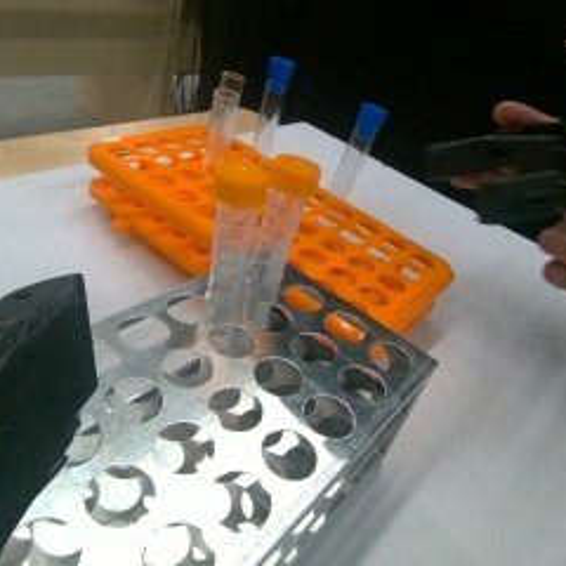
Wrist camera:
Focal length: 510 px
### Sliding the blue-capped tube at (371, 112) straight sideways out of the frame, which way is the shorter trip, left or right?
right

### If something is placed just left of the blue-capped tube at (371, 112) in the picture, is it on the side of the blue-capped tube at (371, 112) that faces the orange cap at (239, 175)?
yes

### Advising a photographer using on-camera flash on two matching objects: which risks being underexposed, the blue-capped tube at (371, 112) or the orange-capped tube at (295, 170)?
the blue-capped tube

